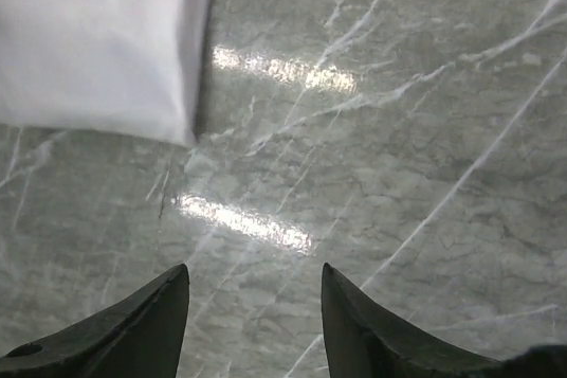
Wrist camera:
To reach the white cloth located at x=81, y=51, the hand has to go left.
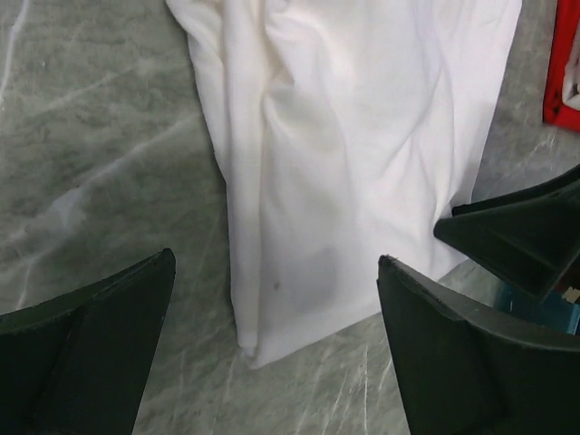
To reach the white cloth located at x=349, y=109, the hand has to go right.
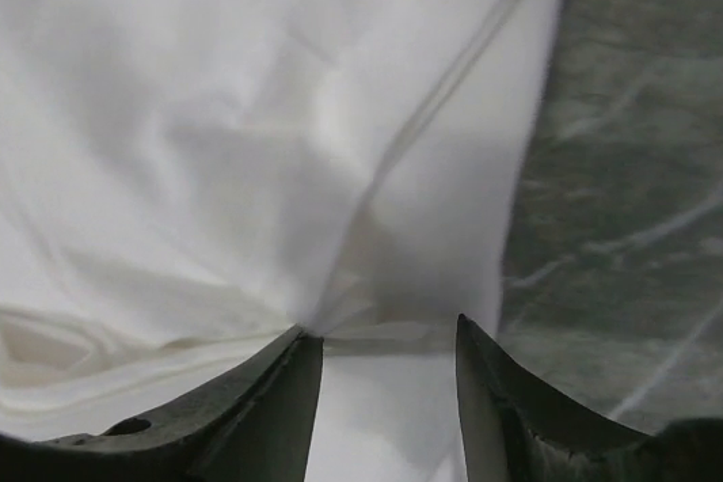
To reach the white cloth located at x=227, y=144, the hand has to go left.
